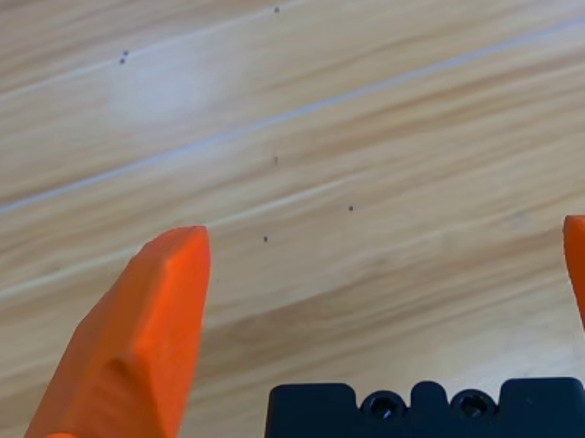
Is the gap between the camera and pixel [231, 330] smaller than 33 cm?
no
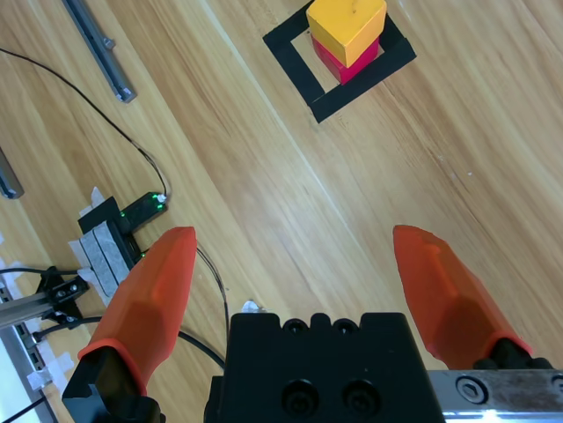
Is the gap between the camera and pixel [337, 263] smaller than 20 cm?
no
